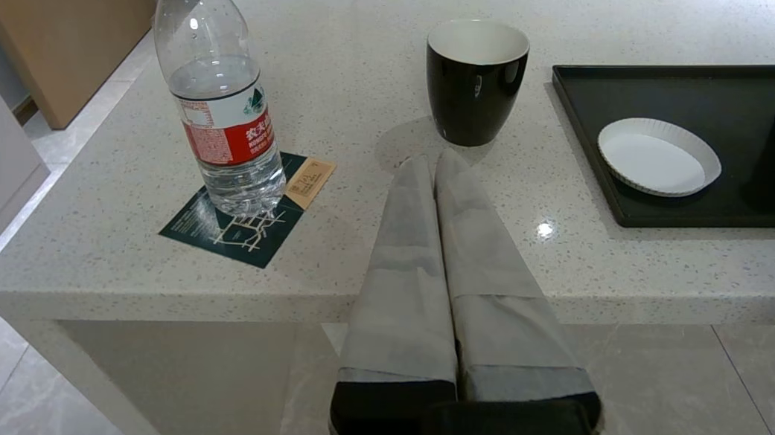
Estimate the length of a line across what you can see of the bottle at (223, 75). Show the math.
True size ≈ 6.1 cm
Opposite edges: (170, 91), (258, 66)
Size in pixels = √((258 − 170)² + (91 − 66)²) = 91 px
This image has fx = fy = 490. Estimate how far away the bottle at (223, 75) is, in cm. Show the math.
Distance = focal length × true size / size in pixels = 490 × 6.1 / 91 = 32.8 cm
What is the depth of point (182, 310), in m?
0.367
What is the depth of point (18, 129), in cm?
169.9
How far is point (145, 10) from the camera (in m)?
2.759
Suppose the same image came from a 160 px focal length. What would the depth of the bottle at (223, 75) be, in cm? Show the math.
Distance = focal length × true size / size in pixels = 160 × 6.1 / 91 = 10.7 cm
